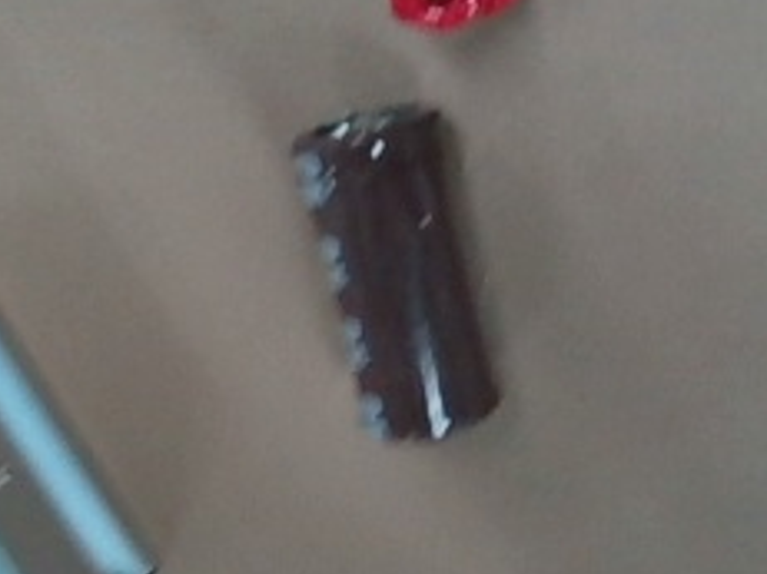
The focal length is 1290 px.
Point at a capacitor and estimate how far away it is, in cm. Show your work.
Pixel: (400, 267)
Endpoints: (363, 115), (428, 440)
Size in pixels = √((428 − 363)² + (440 − 115)²) = 331 px
True size ≈ 6.5 cm
Depth = focal length × true size ÷ size in pixels = 1290 × 6.5 ÷ 331 = 25.3 cm
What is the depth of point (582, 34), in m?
0.248
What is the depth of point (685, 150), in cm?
25.2
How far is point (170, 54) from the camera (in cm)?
26.3
